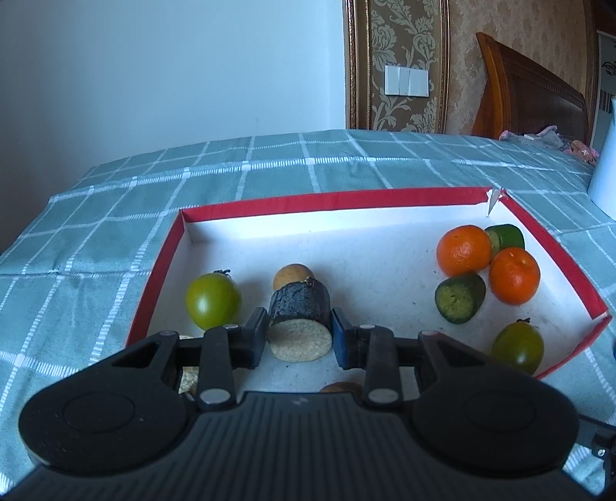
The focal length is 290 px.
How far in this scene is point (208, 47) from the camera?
0.565m

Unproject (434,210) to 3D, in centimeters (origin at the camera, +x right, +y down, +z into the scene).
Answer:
(12.9, -3.1, 25.1)

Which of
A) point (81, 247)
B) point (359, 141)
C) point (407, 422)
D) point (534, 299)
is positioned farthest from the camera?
point (359, 141)

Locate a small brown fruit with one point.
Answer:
(292,275)

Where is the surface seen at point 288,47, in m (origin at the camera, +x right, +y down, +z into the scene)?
(-0.030, -0.519, 0.629)

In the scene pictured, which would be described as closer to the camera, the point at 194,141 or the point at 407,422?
the point at 407,422

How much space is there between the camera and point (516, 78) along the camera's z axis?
78.3cm

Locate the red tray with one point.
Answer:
[327,200]

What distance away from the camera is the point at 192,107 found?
64.1 centimetres

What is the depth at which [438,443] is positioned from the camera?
0.135 feet

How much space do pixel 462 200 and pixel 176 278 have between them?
26.9cm

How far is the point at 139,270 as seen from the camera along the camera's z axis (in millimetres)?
221

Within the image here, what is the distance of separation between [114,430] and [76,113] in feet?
2.660

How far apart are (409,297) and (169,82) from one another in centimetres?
71.4

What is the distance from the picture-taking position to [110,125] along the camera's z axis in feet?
1.892

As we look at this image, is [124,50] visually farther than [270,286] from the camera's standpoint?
Yes

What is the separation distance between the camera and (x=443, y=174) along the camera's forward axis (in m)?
0.363

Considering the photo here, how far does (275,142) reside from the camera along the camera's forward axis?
1.580 ft

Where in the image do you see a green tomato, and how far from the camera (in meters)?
(212, 305), 0.153 meters

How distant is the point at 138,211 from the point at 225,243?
0.155 m
